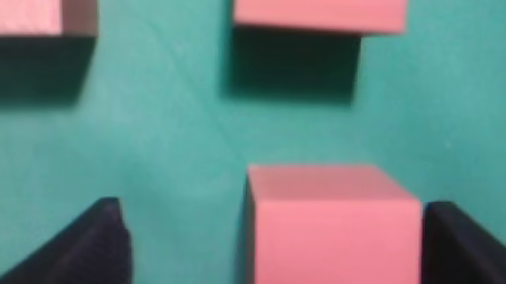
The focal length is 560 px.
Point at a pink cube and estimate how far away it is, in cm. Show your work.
Location: (336, 257)
Opposite edges: (253, 265), (419, 265)
Apparent span = 419 - 253 = 166 px
True span ≈ 2.9 cm
Depth = focal length * true span / apparent span = 560 * 2.9 / 166 = 9.8 cm
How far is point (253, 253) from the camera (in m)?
0.105
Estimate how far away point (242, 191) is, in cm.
12.6
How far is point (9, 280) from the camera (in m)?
0.082
